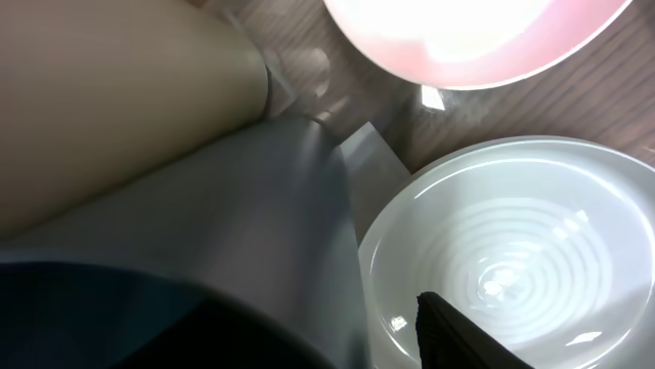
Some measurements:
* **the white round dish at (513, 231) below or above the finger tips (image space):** above
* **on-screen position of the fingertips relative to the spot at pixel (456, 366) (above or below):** above
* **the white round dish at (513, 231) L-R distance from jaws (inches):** right by 4
